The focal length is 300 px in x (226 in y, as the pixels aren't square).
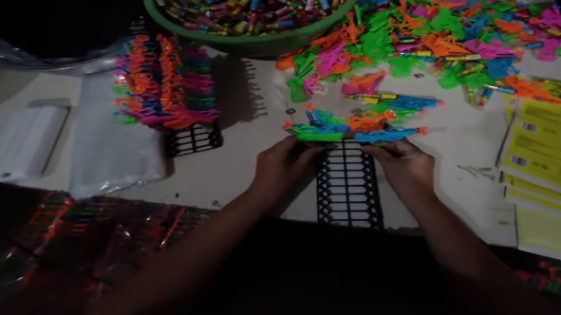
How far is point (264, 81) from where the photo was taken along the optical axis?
52.4 centimetres

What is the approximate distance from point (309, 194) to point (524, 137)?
350 mm

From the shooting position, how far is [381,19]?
1.483 ft

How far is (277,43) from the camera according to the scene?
1.380 feet

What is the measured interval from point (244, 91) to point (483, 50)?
43.9 cm

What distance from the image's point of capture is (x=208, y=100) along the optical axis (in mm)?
424

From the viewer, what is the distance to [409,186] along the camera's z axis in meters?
0.389

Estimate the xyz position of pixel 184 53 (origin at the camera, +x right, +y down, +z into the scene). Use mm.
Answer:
(-150, -207, 439)

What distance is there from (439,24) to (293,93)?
1.052ft

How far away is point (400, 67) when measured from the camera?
0.492m

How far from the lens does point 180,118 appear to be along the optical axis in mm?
431

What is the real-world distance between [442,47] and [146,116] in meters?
0.499

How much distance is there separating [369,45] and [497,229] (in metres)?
0.398

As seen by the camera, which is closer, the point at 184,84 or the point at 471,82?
the point at 184,84

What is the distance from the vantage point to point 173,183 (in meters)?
0.489

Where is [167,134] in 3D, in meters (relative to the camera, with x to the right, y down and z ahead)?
(-0.174, -0.050, 0.493)

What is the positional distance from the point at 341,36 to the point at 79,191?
512 millimetres

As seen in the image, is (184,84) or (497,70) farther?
(497,70)

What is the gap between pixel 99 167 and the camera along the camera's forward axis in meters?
0.491

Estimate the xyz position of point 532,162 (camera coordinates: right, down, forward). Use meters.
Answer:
(0.369, 0.013, 0.428)
